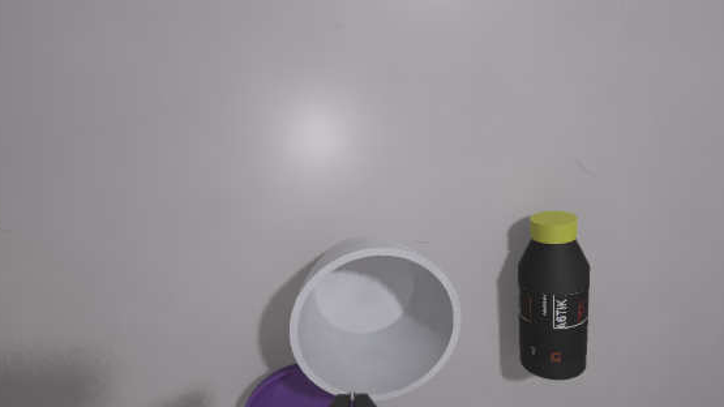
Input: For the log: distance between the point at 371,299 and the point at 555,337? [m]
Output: 0.131
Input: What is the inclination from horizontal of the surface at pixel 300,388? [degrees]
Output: 0
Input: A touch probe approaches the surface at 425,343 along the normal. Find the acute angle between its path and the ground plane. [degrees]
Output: 12
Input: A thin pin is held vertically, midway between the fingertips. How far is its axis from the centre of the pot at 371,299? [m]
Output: 0.059
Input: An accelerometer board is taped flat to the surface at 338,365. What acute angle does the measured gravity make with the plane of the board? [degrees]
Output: 12
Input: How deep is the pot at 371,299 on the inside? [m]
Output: 0.056
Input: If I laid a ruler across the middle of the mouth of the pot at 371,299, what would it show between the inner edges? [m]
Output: 0.097
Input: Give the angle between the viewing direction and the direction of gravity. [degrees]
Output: 17
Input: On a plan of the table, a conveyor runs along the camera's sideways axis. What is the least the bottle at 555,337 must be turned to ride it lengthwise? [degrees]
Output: 82
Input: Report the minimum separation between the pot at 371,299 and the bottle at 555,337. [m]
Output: 0.061
